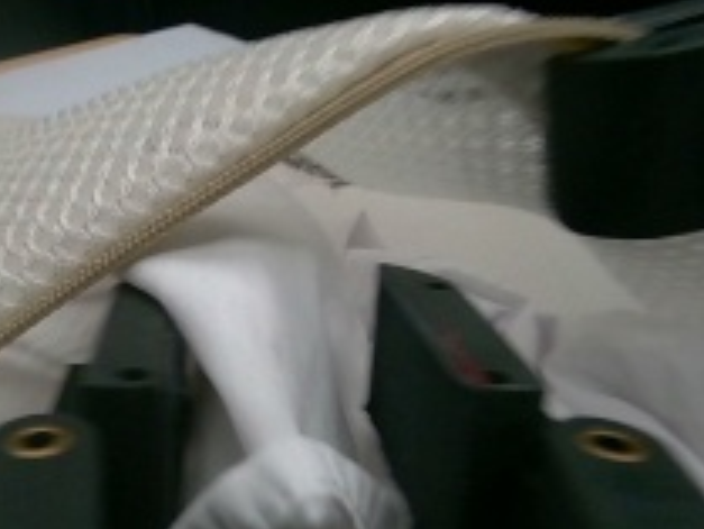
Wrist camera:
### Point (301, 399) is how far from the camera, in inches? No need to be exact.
The camera is 4 in from point (301, 399).

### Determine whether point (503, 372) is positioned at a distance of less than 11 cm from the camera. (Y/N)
Y

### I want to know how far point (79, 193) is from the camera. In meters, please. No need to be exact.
0.10 m, roughly.

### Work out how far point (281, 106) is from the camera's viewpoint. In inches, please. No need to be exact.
4 in.

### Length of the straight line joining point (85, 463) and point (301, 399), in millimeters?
Estimated: 35 mm.

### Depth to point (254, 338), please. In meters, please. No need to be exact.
Around 0.09 m.

